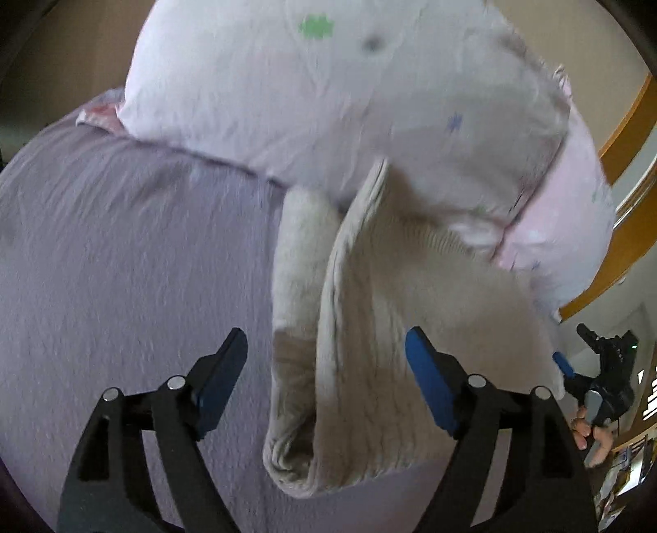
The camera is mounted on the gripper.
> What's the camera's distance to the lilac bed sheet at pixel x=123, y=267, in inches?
about 4.1 in
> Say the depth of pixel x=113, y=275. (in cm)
about 9.9 cm
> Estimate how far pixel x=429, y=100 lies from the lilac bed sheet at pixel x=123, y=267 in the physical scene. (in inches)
about 9.9 in
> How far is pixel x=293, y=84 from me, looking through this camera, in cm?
about 15.0 cm
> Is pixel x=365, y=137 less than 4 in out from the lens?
nope
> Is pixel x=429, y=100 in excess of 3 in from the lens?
yep
